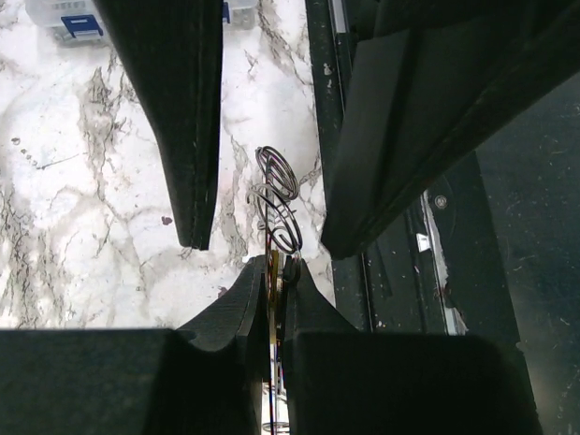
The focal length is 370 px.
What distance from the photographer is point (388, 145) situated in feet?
0.260

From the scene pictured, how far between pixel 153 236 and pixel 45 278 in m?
0.091

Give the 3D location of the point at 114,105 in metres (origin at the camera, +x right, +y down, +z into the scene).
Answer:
(-0.164, -0.105, 0.344)

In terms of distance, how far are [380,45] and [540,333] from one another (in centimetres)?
32.8

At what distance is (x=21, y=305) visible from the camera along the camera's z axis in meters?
0.291

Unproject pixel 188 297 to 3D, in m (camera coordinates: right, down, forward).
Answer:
(-0.083, 0.066, 0.300)

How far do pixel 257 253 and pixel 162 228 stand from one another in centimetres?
8.4

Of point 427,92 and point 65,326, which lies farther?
point 65,326

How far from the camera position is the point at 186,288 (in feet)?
0.991

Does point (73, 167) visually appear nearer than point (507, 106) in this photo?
No

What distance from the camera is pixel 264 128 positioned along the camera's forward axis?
1.140 feet

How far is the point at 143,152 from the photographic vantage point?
1.093 feet

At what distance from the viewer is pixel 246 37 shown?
14.74 inches

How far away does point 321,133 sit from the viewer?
13.84 inches

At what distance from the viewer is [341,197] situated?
0.101m

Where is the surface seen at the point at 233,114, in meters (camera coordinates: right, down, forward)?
(-0.054, -0.098, 0.349)

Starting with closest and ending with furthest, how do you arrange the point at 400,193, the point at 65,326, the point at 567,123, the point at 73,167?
the point at 400,193, the point at 65,326, the point at 73,167, the point at 567,123

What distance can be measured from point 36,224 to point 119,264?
0.079m

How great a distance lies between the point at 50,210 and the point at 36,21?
16.7 cm

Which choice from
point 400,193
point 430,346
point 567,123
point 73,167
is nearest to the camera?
point 430,346

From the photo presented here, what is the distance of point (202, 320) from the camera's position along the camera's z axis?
0.083 m

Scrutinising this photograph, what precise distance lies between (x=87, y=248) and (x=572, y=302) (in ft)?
1.387

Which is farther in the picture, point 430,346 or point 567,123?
point 567,123
